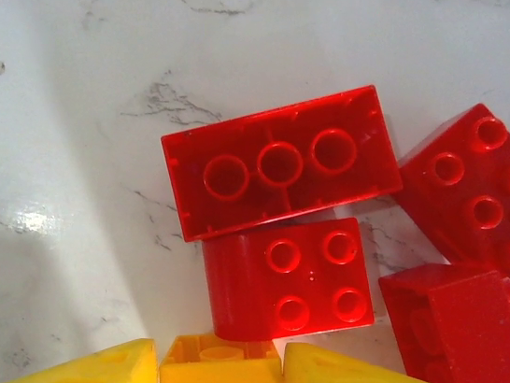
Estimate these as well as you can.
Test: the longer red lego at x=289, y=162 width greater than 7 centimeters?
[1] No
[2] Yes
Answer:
[1]
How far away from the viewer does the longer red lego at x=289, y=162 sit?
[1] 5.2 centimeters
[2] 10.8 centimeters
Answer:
[2]
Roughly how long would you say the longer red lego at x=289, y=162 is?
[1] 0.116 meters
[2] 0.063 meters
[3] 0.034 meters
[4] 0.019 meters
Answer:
[2]
